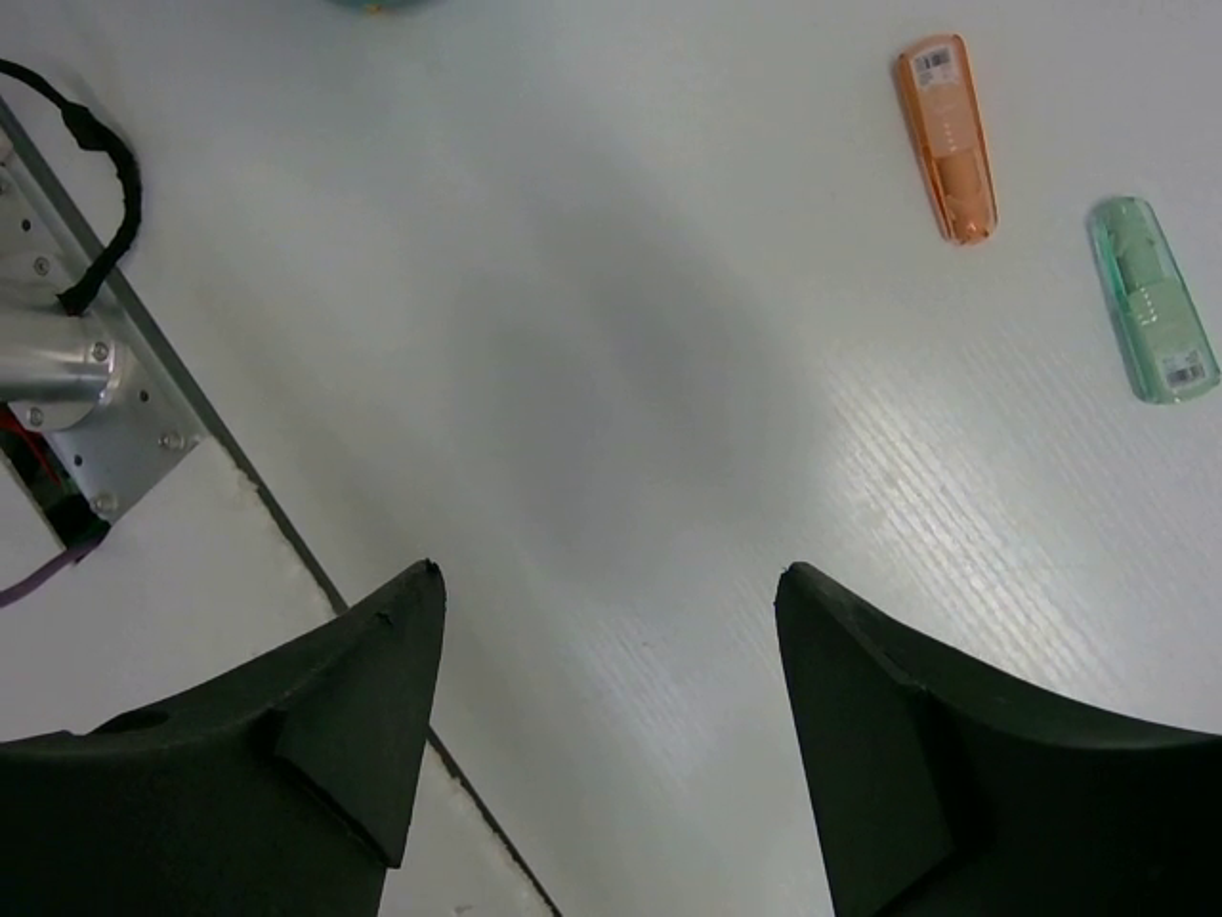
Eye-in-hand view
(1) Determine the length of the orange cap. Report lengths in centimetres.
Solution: 8.6 centimetres.
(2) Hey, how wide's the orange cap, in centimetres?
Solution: 2.5 centimetres, roughly.
